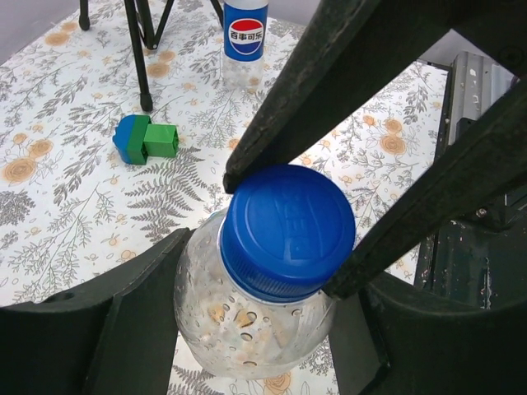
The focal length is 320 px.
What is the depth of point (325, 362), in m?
0.331
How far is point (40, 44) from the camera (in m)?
0.563
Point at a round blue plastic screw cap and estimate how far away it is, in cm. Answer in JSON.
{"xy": [288, 236], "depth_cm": 6.8}
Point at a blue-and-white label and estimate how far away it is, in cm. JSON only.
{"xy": [244, 25], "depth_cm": 42.3}
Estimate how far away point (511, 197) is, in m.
0.442
